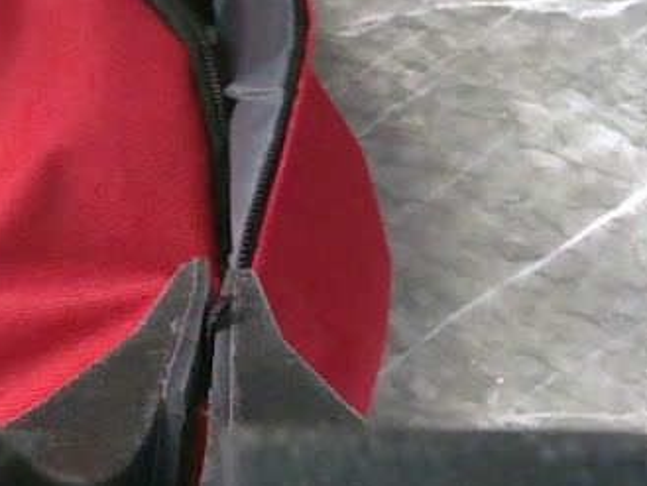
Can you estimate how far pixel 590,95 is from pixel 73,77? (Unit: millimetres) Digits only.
182

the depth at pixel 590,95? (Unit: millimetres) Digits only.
307

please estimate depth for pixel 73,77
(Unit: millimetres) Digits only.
223

